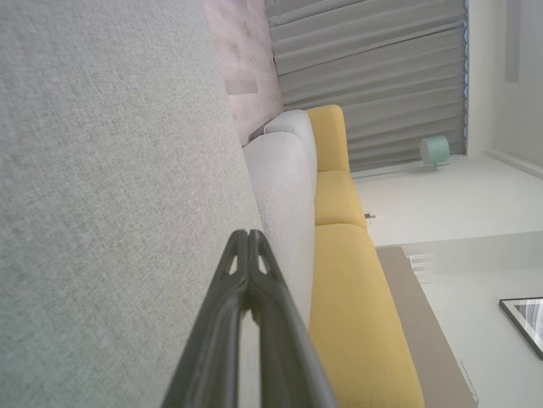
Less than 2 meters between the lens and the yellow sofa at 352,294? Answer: yes
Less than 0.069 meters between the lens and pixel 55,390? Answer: no
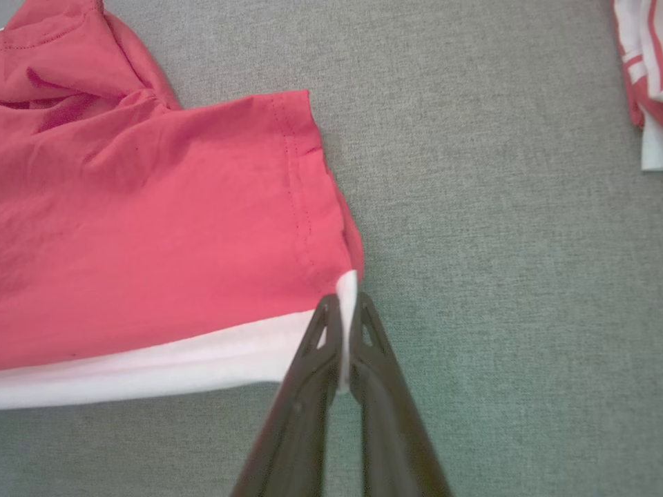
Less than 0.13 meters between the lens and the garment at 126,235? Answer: no
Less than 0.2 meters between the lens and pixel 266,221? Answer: yes
